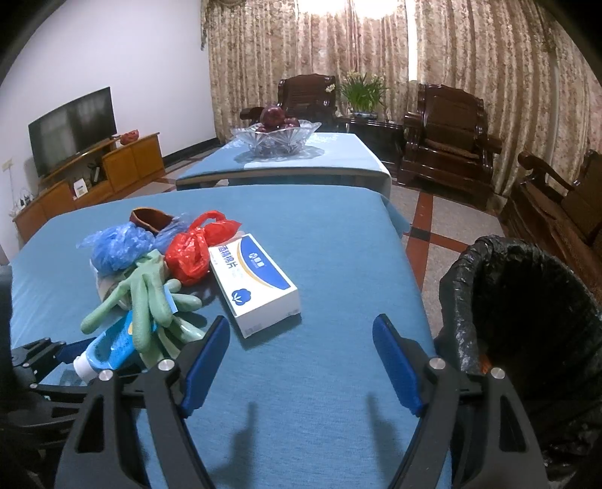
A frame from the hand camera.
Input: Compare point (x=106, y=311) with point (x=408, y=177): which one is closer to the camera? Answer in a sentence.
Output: Looking at point (x=106, y=311) and point (x=408, y=177), what sits nearer the lens is point (x=106, y=311).
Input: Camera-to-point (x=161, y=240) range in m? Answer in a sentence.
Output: The camera depth at point (x=161, y=240) is 0.225 meters.
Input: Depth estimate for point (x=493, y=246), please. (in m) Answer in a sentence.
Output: Along the camera's viewing axis, point (x=493, y=246) is 0.212 meters out.
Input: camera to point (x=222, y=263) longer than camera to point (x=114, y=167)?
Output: Nope.
